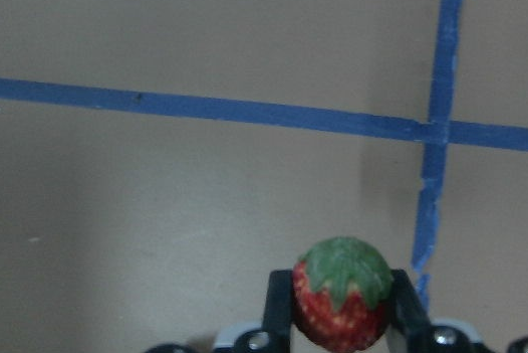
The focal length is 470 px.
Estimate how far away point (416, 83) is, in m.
0.203
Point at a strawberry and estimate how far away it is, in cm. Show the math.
Location: (342, 280)
Edge pixels: (294, 295), (387, 295)
Size in pixels = 387 - 294 = 93 px
Actual size: about 2.7 cm
Distance from the camera = focal length * actual size / size in pixels = 470 * 2.7 / 93 = 13.6 cm
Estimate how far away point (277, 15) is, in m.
0.210
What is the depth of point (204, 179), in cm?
21.7
